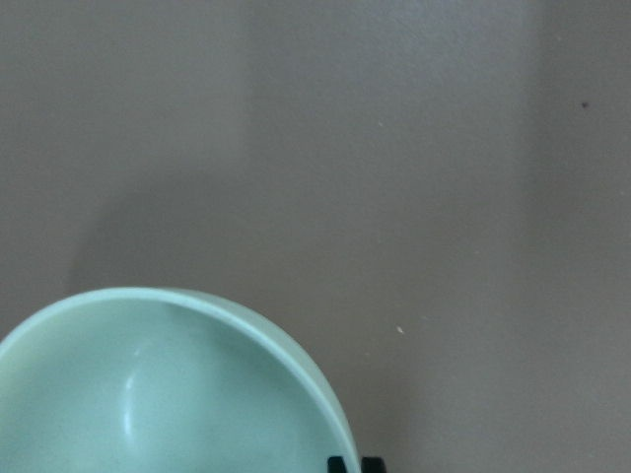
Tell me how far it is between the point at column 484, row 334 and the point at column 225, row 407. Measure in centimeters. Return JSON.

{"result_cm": 11.9}

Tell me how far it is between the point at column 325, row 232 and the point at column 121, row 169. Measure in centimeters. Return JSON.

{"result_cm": 10.1}

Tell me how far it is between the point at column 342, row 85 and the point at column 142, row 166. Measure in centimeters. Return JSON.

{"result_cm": 10.0}

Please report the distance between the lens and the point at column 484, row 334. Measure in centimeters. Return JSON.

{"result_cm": 20.4}

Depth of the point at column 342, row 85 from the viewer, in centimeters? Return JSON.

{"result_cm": 20.3}

